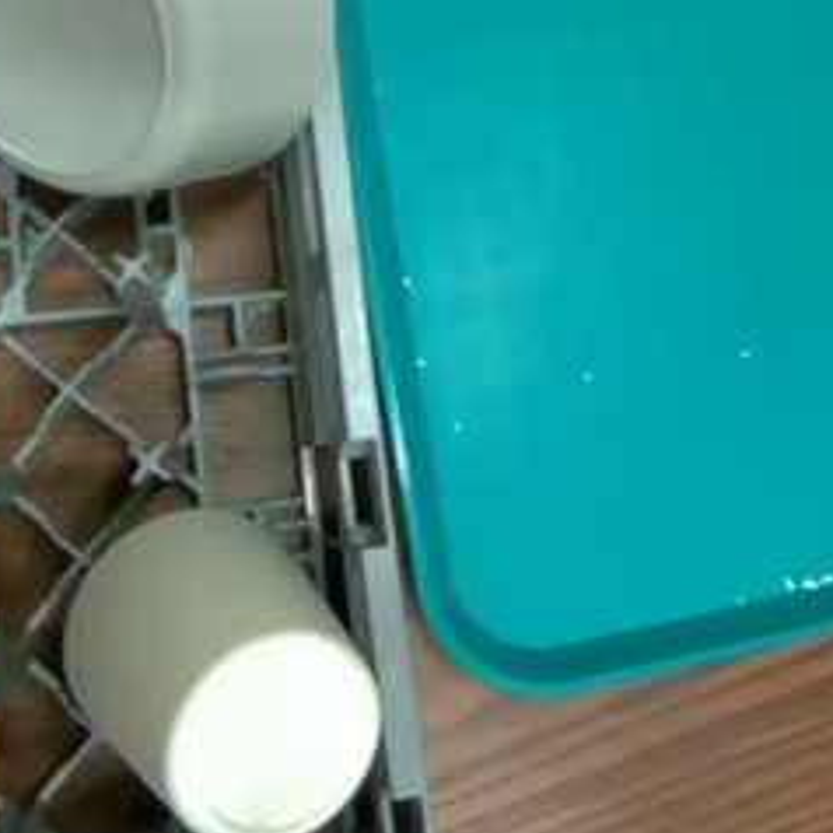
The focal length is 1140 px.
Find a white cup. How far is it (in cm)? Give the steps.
Position in the image: (218, 673)
Edges: (132, 764), (318, 593)
Apparent size = √((318 - 132)² + (764 - 593)²) = 253 px
Physical size ≈ 6.3 cm
Depth = focal length · physical size / apparent size = 1140 · 6.3 / 253 = 28.4 cm
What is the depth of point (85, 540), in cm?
38.0
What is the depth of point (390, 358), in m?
0.41
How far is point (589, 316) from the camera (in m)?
0.44
